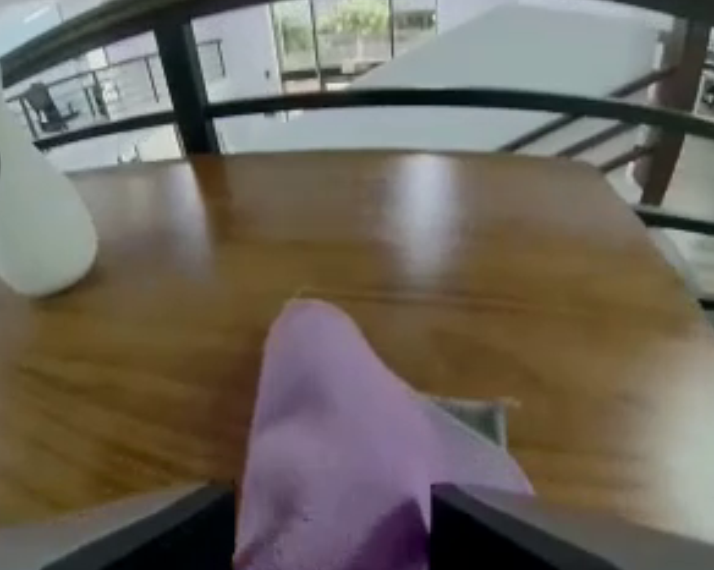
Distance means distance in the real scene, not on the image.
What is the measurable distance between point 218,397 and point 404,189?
0.28 metres

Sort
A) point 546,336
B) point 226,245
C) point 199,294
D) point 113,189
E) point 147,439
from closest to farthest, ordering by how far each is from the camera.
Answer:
1. point 147,439
2. point 546,336
3. point 199,294
4. point 226,245
5. point 113,189

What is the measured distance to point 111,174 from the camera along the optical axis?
0.55 metres

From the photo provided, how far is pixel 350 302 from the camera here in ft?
0.81

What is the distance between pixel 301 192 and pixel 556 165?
0.31m

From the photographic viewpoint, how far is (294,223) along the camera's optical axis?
1.116 ft

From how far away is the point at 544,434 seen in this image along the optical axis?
163mm

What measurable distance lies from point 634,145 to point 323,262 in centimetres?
219.8

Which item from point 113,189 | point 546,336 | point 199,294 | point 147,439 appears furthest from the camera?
point 113,189

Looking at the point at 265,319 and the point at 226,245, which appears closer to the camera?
the point at 265,319

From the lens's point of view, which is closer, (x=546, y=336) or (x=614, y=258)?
(x=546, y=336)

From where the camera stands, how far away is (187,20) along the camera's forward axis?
0.51 meters

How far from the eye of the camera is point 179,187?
1.482 feet

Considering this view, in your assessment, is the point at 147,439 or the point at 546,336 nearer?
the point at 147,439

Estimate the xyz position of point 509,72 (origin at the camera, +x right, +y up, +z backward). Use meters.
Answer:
(0.781, 1.074, -1.686)

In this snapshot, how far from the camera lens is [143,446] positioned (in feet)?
0.53

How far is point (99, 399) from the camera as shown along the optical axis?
18.5 cm

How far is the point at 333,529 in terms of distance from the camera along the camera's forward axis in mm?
87

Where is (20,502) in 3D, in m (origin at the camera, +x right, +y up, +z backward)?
(-0.176, -0.114, -0.129)

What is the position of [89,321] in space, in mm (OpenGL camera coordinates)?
(-209, -27, -244)

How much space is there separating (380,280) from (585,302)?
0.474 feet

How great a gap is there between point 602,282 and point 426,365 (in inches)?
6.23

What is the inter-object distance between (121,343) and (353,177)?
0.30 meters
